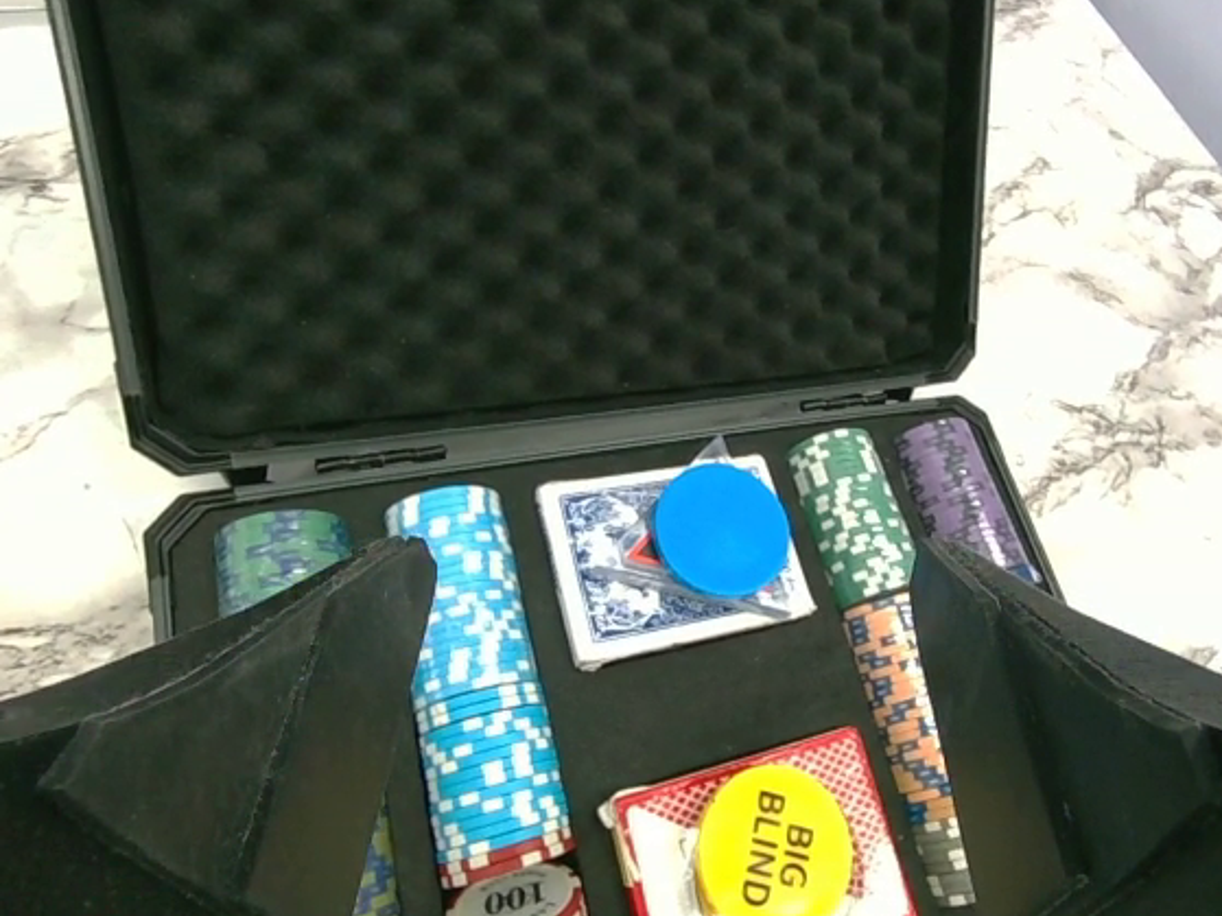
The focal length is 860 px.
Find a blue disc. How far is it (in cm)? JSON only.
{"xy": [722, 530], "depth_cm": 30.1}
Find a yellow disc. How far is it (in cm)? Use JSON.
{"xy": [774, 858], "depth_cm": 25.8}
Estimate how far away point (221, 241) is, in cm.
27.9
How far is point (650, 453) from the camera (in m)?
0.331
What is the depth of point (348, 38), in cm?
28.2
